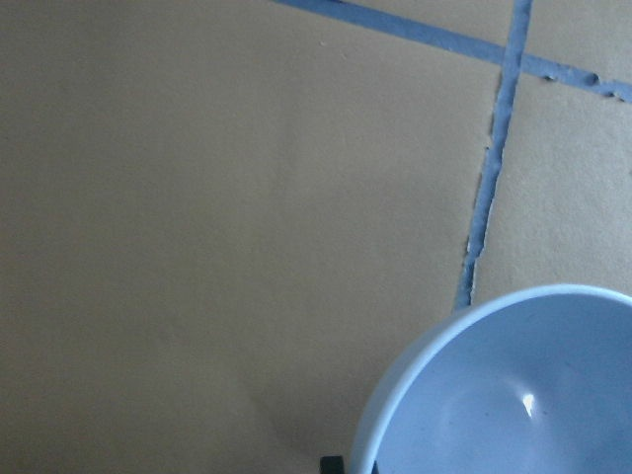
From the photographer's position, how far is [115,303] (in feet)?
0.638

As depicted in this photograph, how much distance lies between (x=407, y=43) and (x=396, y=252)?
0.324 feet

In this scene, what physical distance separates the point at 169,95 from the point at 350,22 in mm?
89

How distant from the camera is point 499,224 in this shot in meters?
0.222

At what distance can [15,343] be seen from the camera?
18.8cm

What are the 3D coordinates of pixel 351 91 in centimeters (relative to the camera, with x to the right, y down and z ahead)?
(1.6, -6.9, 21.3)

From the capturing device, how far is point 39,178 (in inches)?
7.54

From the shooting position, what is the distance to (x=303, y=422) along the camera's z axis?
20.6 cm

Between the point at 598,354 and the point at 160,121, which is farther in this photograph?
the point at 160,121

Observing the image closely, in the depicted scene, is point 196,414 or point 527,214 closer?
point 196,414

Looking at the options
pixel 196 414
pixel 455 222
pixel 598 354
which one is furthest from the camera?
pixel 455 222

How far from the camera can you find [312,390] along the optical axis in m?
0.207

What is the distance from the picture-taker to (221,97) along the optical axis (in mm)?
204

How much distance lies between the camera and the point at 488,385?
192 mm

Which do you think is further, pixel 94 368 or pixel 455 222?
pixel 455 222

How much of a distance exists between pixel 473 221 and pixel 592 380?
8.3 cm

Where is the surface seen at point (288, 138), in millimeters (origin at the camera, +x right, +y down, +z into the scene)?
(-13, -46, 208)

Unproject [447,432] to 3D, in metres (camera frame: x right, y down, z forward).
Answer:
(0.054, 0.079, 0.189)

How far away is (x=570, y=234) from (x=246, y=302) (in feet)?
0.532

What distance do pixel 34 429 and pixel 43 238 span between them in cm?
7.9

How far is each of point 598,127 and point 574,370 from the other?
12.6 centimetres

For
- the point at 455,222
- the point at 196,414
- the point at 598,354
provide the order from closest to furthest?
the point at 598,354, the point at 196,414, the point at 455,222

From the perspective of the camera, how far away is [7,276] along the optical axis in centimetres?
18.9
